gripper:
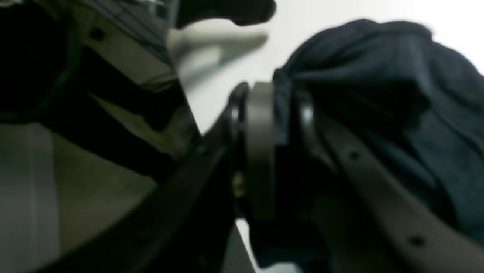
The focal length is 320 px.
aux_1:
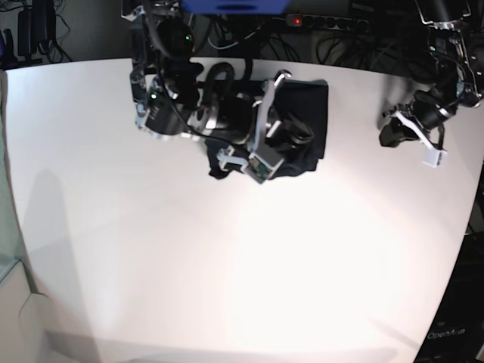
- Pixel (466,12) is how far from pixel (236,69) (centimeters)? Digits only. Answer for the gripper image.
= 20.4
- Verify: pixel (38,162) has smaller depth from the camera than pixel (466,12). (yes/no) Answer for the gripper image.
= No
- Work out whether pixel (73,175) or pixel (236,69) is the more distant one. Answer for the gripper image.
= pixel (73,175)
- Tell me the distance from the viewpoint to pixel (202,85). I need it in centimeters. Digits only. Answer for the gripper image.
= 33.3
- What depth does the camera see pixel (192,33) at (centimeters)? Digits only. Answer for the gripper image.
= 36.1
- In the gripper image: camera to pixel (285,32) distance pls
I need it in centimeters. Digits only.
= 30.8
